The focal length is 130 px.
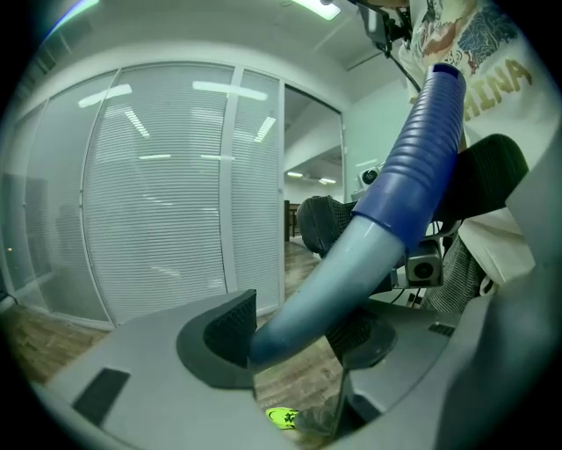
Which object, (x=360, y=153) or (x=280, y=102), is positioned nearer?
(x=280, y=102)

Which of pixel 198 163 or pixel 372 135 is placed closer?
pixel 198 163

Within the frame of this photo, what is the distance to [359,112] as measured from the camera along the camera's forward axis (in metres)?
1.223

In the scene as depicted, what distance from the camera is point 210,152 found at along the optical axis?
0.837m

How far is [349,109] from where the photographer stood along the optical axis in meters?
1.324

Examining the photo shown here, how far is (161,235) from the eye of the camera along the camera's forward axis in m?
0.732

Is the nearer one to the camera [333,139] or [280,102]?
[280,102]

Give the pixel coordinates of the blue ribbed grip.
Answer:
[421, 168]

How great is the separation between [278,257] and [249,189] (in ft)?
2.132

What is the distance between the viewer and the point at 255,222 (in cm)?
106.8

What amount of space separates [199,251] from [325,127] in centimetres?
302.5

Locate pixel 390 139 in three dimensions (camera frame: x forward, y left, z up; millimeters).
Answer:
(1023, -1098, 901)

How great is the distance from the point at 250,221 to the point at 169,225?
61.0 cm

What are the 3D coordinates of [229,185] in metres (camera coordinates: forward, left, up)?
(0.935, 0.418, 0.298)

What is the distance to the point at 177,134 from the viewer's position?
27.51 inches

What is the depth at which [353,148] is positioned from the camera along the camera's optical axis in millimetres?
1414

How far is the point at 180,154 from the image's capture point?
73.6 cm

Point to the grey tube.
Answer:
(303, 308)

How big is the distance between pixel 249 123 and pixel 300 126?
9.053ft
